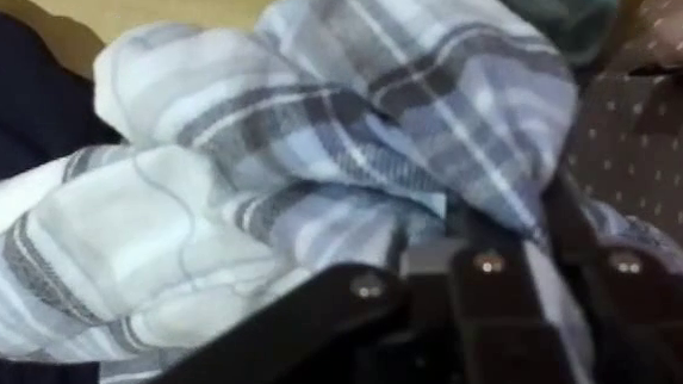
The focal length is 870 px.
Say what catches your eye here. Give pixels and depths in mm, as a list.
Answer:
- plaid pants (349, 106): 161 mm

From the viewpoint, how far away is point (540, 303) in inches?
4.60

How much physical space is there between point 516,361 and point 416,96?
0.224 ft

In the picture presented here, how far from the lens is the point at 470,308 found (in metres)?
0.12

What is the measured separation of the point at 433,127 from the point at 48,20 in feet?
0.99

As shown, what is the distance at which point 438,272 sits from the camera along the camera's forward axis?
0.13 m

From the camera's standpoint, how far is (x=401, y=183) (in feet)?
0.52

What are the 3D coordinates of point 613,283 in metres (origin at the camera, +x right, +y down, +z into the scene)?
(0.039, 0.013, 0.127)

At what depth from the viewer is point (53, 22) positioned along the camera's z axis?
0.41 meters

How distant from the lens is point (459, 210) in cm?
15.2

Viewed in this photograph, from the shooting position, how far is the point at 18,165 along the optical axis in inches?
14.06

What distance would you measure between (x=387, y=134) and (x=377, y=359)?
5.0 centimetres

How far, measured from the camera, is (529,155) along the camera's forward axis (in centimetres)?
14.9

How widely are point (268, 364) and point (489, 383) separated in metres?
0.03

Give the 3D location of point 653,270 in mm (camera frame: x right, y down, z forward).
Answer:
(46, 11, 128)
